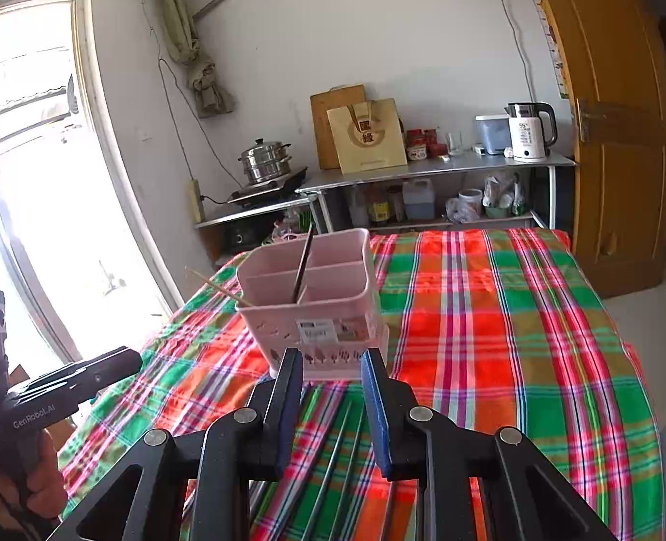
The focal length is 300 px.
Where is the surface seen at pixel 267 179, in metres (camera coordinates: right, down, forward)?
(-0.324, -0.454, 1.419)

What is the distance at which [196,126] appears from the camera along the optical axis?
1472 millimetres

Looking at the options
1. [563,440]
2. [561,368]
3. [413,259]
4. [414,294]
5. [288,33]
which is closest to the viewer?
[563,440]

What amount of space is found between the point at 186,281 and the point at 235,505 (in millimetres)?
1610

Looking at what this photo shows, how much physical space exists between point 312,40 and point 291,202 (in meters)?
0.975

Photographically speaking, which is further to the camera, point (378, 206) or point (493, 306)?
point (378, 206)

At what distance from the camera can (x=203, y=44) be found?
1369 mm

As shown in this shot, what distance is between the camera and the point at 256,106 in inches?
61.58

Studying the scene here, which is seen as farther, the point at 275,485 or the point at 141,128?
the point at 141,128

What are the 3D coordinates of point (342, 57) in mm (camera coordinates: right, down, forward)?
(55, -1150, 1307)

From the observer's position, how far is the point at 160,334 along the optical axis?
0.513 m

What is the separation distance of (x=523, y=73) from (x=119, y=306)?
154.59 inches

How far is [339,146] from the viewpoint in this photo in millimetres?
1296

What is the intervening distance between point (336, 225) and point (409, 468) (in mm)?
1362

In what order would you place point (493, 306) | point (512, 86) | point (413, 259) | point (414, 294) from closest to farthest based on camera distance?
point (493, 306) < point (414, 294) < point (413, 259) < point (512, 86)

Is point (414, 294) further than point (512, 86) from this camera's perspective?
No

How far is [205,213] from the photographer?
1557mm

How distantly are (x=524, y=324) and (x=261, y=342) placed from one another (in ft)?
1.054

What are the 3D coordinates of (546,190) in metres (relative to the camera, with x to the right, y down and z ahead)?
(0.972, -0.375, 1.069)

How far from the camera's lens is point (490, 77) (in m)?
1.126

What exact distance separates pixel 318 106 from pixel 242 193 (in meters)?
0.636

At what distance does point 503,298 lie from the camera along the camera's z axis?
36.7 centimetres

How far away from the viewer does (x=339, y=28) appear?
122.0 centimetres
